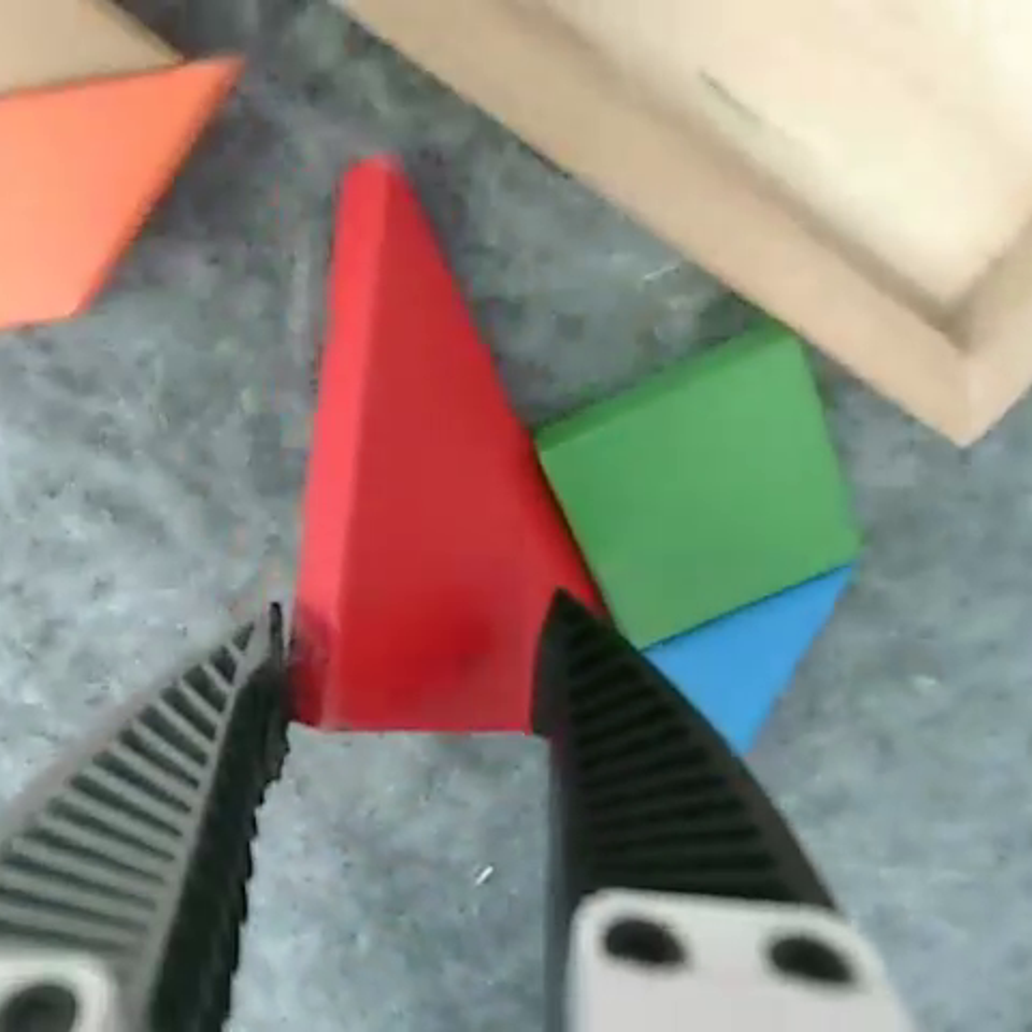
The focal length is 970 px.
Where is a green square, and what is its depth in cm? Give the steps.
Pixel: (699, 484)
Edge pixels: (579, 542), (828, 435)
Apparent span = √((828 - 579)² + (542 - 435)²) = 271 px
Physical span ≈ 3.6 cm
Depth = focal length × physical span / apparent span = 970 × 3.6 / 271 = 12.9 cm
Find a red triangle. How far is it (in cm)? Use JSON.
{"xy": [409, 540], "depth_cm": 12.0}
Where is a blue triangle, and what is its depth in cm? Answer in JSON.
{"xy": [753, 656], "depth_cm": 14.6}
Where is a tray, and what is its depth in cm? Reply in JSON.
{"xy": [818, 239], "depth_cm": 12.5}
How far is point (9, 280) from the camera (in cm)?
11.7
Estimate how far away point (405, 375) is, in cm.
11.9
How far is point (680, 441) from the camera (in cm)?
13.1
